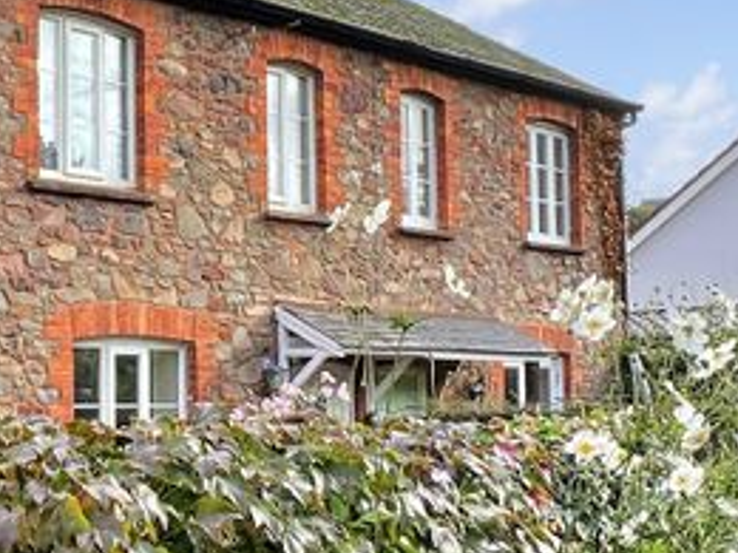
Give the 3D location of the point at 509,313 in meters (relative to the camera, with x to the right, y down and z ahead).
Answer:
(1.56, 0.40, 17.13)

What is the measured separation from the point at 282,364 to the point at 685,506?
7.51 meters

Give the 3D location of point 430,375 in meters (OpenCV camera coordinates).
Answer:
(0.58, 1.00, 15.18)

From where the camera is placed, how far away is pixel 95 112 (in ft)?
40.1

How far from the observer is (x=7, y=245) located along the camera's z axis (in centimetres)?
1107

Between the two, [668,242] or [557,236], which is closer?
[557,236]

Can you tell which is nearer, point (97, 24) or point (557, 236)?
point (97, 24)

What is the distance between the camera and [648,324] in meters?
8.33

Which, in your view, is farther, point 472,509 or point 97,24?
point 97,24

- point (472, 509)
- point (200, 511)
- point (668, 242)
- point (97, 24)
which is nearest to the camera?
point (200, 511)

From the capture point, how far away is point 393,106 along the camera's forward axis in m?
15.4

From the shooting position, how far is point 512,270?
17230 mm

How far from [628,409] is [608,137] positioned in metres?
12.3

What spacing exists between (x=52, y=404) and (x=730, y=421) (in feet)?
19.1

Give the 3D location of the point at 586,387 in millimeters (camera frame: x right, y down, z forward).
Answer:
(2440, 1246, 17473)

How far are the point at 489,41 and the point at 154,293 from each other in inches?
349

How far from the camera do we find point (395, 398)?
1557 centimetres

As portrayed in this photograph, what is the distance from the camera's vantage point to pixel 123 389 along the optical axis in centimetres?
1248

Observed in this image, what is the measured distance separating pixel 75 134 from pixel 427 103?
17.3 ft

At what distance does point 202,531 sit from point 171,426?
471 millimetres

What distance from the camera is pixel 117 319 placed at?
12007 mm

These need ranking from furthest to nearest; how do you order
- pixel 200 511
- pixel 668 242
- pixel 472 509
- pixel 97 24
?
pixel 668 242 → pixel 97 24 → pixel 472 509 → pixel 200 511

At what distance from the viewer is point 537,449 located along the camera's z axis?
21.4ft
